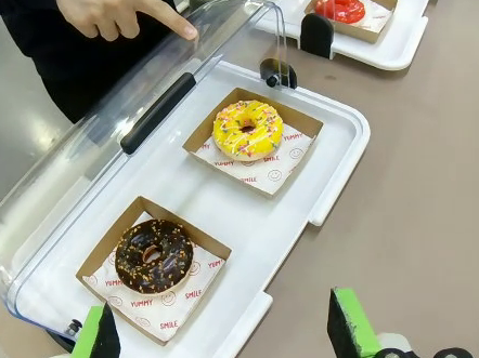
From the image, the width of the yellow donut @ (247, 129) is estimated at 9.0cm.
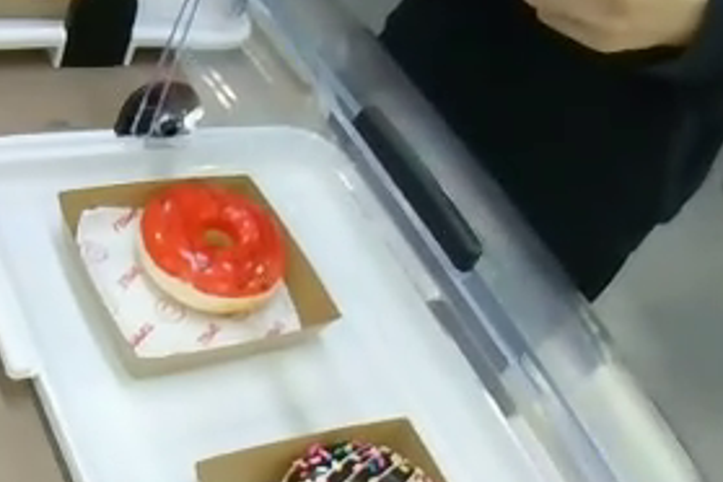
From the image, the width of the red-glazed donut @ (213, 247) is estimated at 9.0cm.
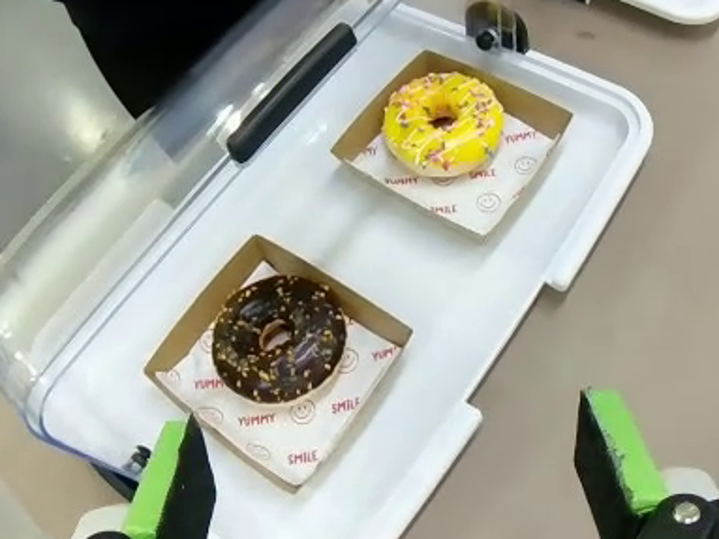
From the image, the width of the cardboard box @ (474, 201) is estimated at 14.3cm.
